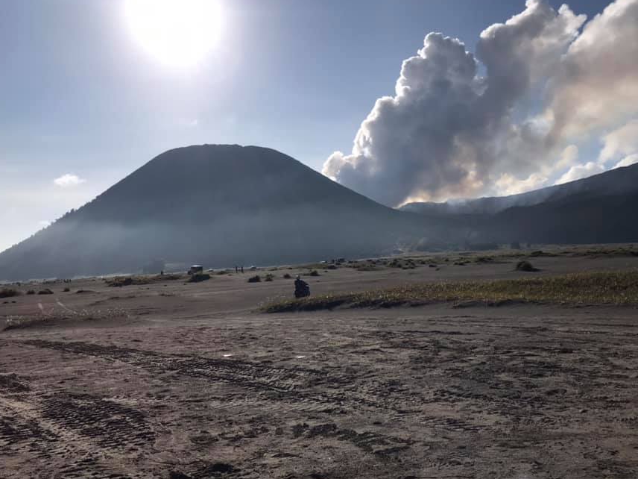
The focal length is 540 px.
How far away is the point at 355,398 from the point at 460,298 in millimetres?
14363

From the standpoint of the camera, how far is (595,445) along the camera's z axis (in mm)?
5424

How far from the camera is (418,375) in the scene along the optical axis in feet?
29.5

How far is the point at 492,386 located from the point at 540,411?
4.40ft

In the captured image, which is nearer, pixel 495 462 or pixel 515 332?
pixel 495 462

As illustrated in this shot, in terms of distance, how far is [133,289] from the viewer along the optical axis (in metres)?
51.8

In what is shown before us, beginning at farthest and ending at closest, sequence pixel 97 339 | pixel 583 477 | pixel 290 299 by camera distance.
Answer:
pixel 290 299 → pixel 97 339 → pixel 583 477

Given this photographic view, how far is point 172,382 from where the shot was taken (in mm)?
9538

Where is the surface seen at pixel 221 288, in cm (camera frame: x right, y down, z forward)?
(-830, 420, 4632)

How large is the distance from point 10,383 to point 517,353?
9.80 meters

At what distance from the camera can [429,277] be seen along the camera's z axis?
42.7m

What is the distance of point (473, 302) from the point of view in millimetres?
19759

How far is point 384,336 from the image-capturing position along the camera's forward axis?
44.9 ft

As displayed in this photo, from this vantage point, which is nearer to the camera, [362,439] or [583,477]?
[583,477]

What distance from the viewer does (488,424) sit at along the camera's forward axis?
20.7ft

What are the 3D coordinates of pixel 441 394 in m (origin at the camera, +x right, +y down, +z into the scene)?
(1.76, 2.23, 7.72)

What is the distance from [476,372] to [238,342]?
6894mm

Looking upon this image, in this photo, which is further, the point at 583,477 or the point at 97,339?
the point at 97,339

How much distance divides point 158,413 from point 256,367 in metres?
3.09

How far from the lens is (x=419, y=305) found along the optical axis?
21.0 m

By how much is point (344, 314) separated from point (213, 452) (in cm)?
1517

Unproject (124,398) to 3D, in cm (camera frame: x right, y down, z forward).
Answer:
(-306, 250, 854)

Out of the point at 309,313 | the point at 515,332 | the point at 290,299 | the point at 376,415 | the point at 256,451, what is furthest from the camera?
the point at 290,299
